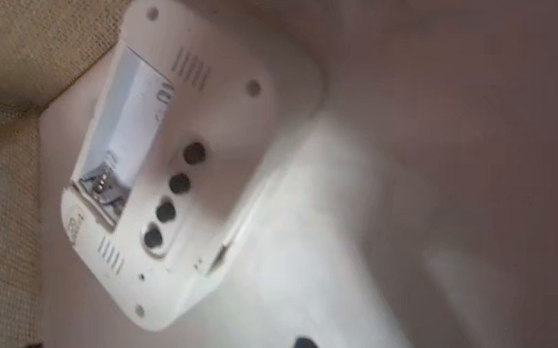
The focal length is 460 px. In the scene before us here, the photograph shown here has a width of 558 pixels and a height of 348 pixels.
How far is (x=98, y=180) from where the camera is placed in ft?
0.485

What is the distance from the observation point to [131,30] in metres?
0.127

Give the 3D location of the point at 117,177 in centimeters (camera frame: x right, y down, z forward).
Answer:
(-5.3, 0.1, 14.5)

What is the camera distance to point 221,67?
11.8 centimetres

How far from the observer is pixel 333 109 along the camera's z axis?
134mm

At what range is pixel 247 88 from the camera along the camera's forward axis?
0.117m

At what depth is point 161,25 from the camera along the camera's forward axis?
0.403 ft

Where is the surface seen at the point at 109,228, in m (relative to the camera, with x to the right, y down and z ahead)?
(-0.055, 0.017, 0.145)

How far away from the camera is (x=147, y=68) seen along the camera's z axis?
12.8 cm

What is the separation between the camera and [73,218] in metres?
0.150

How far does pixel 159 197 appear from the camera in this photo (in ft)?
0.445

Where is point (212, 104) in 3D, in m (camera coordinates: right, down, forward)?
(-0.018, -0.017, 0.122)
